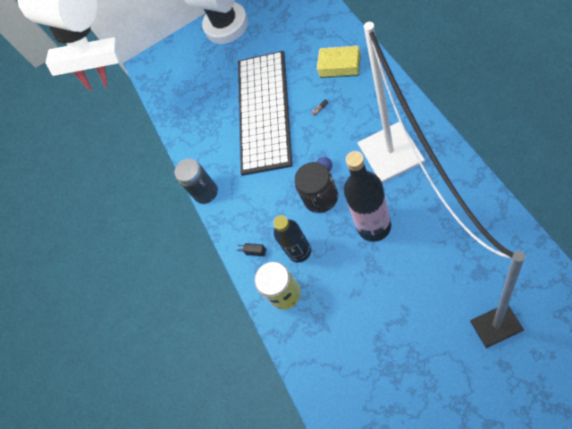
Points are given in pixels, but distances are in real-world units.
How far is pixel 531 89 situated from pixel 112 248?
67.22 inches

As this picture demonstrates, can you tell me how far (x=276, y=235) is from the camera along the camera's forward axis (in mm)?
1155

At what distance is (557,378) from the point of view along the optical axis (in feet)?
3.38

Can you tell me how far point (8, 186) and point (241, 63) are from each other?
60.19 inches

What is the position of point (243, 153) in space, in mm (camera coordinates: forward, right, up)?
(1397, -106, 152)

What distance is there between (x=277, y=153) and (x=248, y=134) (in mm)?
102

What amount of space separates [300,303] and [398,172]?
368 mm

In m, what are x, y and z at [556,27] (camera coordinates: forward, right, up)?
(2.140, 1.030, 0.713)

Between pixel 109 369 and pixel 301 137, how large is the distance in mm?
1190

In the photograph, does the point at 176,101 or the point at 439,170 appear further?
the point at 176,101

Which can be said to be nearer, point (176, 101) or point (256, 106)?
point (256, 106)

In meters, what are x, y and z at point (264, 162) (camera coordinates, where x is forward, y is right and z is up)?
(1.371, -0.053, 0.128)

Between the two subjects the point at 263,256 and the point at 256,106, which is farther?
the point at 256,106

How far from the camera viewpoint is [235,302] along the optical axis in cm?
200.7

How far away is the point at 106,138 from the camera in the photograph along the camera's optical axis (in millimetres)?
2488

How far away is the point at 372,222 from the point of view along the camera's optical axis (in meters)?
1.14

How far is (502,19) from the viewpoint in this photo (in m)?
2.22

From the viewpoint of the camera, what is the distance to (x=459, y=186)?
4.050 ft

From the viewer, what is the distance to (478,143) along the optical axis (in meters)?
2.02

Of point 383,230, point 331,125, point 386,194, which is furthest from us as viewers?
point 331,125

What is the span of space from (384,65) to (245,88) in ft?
1.98

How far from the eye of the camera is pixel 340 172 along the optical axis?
4.349ft

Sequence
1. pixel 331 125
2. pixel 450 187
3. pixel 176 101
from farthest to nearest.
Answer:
pixel 176 101, pixel 331 125, pixel 450 187
